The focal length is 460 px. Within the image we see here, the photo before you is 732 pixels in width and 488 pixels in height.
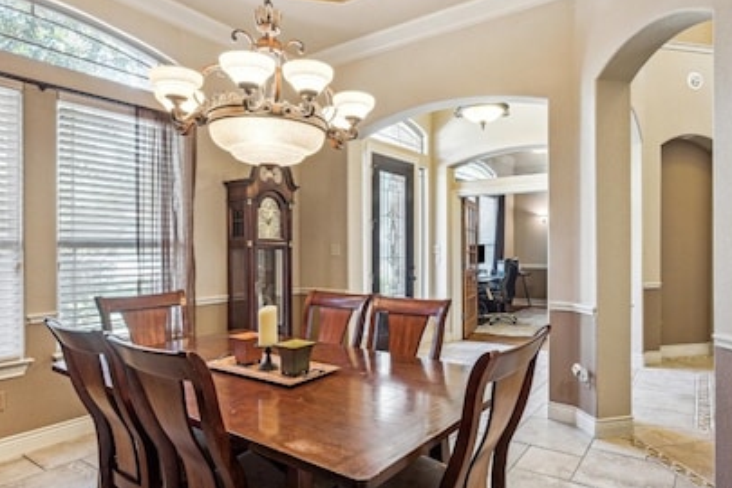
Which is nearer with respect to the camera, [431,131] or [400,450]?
[400,450]

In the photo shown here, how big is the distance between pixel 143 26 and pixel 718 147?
3.83 m

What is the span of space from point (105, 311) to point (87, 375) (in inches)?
35.1

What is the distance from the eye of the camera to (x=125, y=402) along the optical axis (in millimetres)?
1598

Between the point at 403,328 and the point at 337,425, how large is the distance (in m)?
1.10

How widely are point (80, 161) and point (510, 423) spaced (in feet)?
10.5

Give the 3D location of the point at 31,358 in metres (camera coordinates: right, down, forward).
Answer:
(-2.04, 0.71, 3.08)

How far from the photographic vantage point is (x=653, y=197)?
4597 mm

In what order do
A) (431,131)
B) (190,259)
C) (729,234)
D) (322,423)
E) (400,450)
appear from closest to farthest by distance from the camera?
(400,450)
(322,423)
(729,234)
(190,259)
(431,131)

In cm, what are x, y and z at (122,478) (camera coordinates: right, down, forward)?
(-93, 91, 188)

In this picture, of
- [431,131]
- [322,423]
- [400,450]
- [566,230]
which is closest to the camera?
[400,450]

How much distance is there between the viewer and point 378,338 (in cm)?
273

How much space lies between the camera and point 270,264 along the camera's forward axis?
4121 millimetres

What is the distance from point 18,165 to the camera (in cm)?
304

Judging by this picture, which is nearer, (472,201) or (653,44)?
(653,44)

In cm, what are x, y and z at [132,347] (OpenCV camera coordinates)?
(-62, 28, 133)

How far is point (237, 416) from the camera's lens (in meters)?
1.50

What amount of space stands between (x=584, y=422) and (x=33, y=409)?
11.7ft

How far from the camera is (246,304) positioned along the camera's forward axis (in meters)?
3.90

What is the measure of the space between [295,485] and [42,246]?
2.68m

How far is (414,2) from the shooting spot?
350cm

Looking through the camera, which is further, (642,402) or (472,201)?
(472,201)

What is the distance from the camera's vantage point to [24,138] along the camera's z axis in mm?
3048
